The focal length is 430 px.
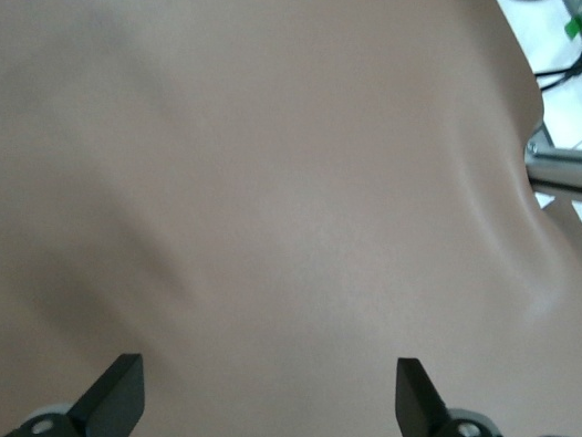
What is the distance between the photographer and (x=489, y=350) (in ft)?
1.646

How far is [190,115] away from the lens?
39.1 centimetres

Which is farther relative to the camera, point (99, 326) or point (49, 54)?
point (99, 326)

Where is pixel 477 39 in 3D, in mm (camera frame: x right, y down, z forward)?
(187, -180, 425)

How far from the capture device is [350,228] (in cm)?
44.1

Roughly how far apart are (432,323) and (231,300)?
227 millimetres

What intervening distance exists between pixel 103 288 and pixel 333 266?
22.6 centimetres

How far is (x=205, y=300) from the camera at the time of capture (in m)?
0.428

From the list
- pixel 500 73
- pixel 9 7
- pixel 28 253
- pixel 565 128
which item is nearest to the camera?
pixel 9 7

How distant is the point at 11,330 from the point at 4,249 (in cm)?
7.8

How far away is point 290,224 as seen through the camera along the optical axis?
0.429m

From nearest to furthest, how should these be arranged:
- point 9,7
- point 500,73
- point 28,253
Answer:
point 9,7, point 28,253, point 500,73

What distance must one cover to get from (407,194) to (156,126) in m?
0.256

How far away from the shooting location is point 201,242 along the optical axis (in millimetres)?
416

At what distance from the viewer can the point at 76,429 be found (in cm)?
11.1

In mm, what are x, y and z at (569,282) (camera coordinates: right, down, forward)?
(330, 76, 498)

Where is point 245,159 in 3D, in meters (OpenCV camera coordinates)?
(-0.043, -0.056, 0.408)

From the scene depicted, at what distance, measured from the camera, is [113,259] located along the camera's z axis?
0.404 meters

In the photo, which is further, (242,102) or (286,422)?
(286,422)

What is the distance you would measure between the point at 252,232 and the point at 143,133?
0.137 meters

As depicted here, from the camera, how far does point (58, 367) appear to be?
0.414 meters

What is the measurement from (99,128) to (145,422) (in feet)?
0.971
